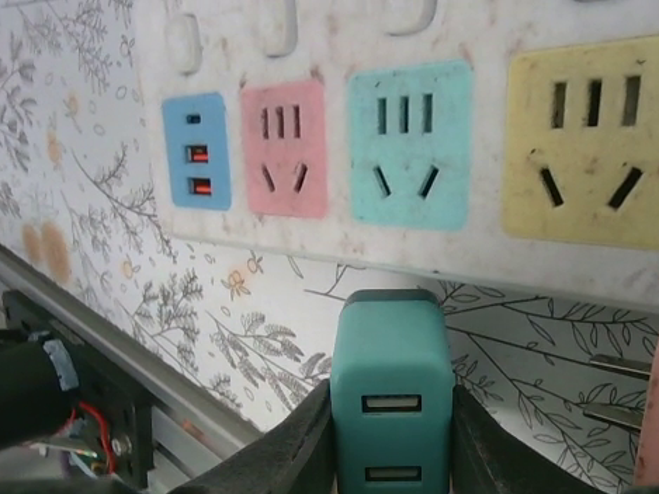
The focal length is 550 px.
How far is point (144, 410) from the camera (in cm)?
30.6
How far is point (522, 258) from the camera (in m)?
0.110
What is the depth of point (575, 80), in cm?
9.6
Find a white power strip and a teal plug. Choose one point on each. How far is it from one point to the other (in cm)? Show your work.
White power strip: pixel (554, 142), depth ~ 10.0 cm
Teal plug: pixel (391, 376), depth ~ 11.3 cm
Difference across the image ~ 5.3 cm
Depth difference = 11.3 - 10.0 = 1.3 cm
Distance = sqrt(difference across the image**2 + depth difference**2) = sqrt(5.3**2 + 1.3**2) = 5.5 cm
